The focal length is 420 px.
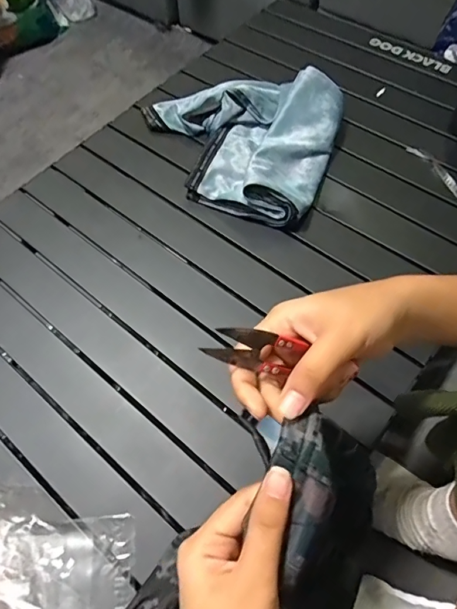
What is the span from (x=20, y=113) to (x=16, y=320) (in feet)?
3.762

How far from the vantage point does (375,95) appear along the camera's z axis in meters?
0.690

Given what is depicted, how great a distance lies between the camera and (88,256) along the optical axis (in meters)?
0.565

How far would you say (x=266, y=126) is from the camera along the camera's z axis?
0.633 meters

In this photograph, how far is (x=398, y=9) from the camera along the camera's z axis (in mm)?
995

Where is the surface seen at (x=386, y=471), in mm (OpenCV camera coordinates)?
(185, 196, 496)

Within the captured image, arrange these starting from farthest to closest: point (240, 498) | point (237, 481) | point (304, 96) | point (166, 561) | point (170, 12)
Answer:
1. point (170, 12)
2. point (304, 96)
3. point (237, 481)
4. point (166, 561)
5. point (240, 498)

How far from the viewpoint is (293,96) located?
607mm

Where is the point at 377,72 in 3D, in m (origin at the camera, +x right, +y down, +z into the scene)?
(0.253, -0.394, 0.722)

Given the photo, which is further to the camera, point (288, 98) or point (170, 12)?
point (170, 12)

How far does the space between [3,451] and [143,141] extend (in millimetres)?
478

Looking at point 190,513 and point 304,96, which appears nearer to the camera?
point 190,513

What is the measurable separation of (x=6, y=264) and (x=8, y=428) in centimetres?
22.4

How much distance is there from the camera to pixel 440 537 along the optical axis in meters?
0.410

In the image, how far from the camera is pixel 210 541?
0.725 feet

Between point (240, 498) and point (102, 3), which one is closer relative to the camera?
point (240, 498)

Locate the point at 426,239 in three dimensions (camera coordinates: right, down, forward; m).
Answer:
(0.262, -0.086, 0.561)

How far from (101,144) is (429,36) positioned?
0.847 meters

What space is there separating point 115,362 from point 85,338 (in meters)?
0.051

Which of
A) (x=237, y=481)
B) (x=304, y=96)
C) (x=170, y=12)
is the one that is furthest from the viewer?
(x=170, y=12)

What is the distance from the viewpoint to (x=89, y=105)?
1.370m

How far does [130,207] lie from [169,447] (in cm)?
33.9

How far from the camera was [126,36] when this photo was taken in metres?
1.541
